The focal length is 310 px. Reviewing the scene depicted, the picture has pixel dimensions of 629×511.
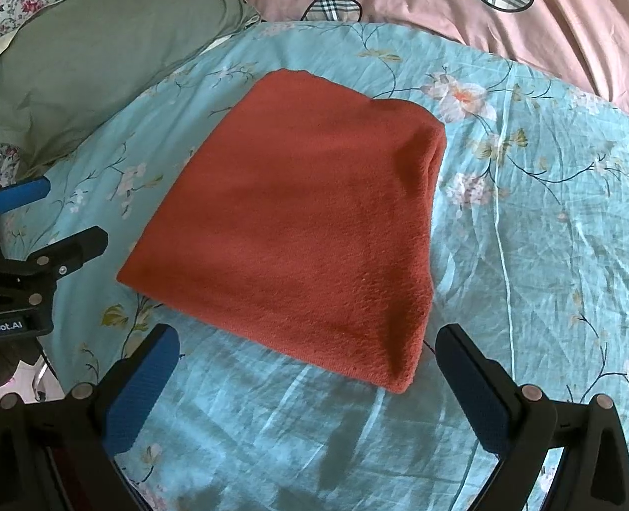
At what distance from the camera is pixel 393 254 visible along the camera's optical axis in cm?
21.0

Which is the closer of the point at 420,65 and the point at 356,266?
the point at 356,266

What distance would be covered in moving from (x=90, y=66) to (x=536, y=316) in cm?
69.0

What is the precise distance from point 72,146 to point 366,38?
0.556 meters

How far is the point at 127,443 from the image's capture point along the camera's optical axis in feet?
0.208

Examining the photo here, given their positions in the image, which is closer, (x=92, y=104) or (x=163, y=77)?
(x=92, y=104)

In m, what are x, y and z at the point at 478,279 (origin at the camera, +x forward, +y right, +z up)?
(0.226, 0.133, -0.021)

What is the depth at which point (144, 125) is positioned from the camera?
40.4cm

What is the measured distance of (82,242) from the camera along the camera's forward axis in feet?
0.452

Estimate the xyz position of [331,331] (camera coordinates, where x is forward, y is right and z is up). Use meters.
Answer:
(0.194, 0.011, -0.049)

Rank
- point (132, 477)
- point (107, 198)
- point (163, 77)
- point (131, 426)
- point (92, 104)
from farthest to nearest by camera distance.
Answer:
point (163, 77) → point (92, 104) → point (107, 198) → point (132, 477) → point (131, 426)

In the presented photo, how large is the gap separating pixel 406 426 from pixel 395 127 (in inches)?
10.18

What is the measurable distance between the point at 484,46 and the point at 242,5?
52.0cm

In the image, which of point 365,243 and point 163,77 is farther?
point 163,77

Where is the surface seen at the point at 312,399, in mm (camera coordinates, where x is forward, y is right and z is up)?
(190, -1, -97)

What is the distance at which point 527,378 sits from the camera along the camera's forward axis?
0.163m

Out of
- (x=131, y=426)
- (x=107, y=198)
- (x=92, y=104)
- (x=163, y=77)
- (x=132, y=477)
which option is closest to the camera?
(x=131, y=426)

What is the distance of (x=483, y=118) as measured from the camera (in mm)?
323

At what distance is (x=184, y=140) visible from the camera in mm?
373

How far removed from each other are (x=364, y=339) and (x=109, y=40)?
0.610m

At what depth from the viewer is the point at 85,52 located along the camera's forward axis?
1.092ft

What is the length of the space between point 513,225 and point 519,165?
93mm

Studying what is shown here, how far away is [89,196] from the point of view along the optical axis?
342 millimetres
